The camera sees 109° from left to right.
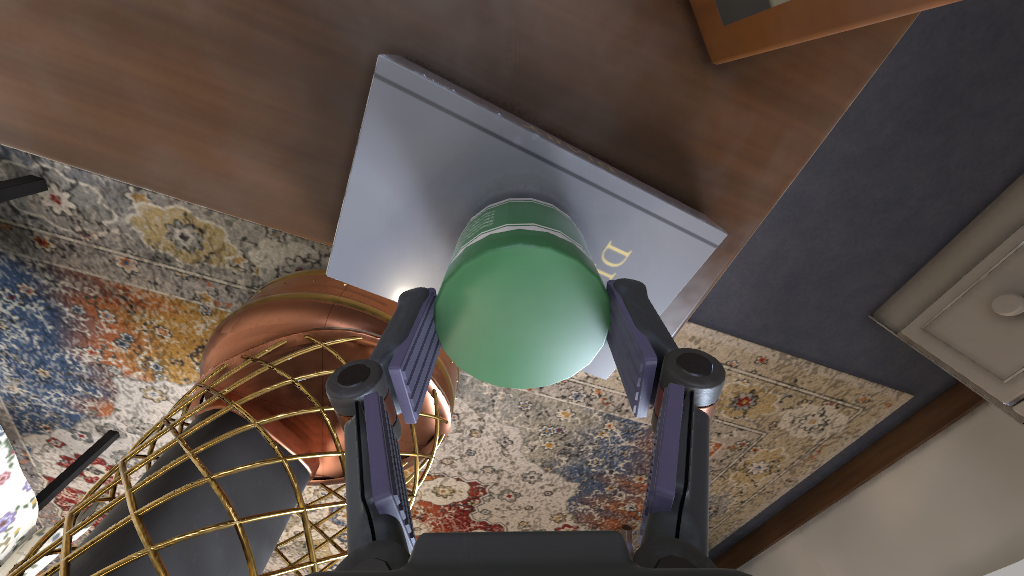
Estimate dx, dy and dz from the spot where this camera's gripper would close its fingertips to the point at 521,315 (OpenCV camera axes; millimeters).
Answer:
(0, -4, -3)

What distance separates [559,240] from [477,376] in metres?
0.064

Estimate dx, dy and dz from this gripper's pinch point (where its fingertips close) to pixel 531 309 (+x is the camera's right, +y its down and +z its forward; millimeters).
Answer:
(3, -6, -4)

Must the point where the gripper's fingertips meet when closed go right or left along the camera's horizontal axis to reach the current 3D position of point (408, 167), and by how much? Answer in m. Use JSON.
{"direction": "left", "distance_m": 0.050}

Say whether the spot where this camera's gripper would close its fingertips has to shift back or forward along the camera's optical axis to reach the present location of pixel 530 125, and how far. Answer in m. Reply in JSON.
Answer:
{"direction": "forward", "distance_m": 0.038}

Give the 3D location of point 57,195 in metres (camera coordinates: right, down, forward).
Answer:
(-0.950, -0.193, 0.768)

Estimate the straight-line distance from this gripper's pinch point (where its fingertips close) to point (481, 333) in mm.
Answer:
15

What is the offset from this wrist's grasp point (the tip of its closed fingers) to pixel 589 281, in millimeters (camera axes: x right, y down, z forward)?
(23, -16, -10)

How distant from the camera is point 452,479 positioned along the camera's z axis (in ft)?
4.189

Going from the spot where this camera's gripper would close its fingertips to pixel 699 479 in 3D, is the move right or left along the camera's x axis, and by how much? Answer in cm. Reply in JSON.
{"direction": "right", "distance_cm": 3.6}

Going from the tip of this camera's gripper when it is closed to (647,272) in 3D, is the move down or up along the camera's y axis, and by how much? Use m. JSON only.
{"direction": "up", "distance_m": 0.022}

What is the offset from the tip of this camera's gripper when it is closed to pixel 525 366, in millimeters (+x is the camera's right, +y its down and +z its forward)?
(2, 17, 10)

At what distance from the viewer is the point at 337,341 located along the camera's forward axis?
0.672 meters

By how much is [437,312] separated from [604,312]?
0.197ft

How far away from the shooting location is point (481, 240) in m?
0.130

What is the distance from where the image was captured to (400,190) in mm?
170

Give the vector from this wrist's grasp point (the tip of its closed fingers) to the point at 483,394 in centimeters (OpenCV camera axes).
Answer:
(-8.6, 29.3, 92.5)

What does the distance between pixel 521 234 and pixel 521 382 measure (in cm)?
6.2

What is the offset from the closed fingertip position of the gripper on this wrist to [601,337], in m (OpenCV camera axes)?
(0.030, 0.005, 0.002)

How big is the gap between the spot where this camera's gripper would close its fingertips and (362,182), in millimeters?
101
